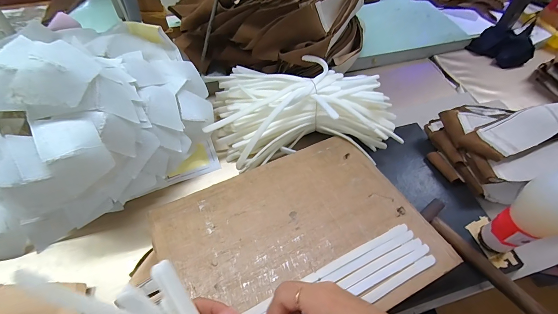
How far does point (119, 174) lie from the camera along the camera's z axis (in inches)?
16.93

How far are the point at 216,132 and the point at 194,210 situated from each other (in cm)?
19.9

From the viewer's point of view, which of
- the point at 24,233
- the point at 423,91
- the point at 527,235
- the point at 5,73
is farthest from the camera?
the point at 423,91

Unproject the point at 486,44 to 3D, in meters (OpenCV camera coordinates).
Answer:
(0.562, -0.304, 0.759)

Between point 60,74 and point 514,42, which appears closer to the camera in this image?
point 60,74

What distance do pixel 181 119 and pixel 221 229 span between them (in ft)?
0.651

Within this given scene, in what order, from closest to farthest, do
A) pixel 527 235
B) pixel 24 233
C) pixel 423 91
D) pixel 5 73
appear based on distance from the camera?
pixel 5 73 → pixel 527 235 → pixel 24 233 → pixel 423 91

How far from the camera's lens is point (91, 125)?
1.194 ft

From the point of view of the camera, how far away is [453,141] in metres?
0.511

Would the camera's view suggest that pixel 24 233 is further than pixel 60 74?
Yes

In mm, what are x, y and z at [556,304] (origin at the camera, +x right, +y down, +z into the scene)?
(1030, 549, 1020)

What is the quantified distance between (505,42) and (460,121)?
0.402 metres

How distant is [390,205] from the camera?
0.441 m

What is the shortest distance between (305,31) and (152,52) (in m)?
0.285

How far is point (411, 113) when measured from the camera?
2.270 feet

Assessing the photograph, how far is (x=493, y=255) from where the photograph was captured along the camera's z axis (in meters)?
0.431

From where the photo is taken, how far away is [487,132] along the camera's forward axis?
0.500m

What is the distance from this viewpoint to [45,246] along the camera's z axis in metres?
0.463

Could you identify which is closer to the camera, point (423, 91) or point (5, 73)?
point (5, 73)

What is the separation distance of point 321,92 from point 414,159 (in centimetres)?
22.7

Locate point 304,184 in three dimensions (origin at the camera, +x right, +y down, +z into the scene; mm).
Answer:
(43, 47, 475)

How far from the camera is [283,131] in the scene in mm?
534

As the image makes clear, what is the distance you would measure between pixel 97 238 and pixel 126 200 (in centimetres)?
7.9
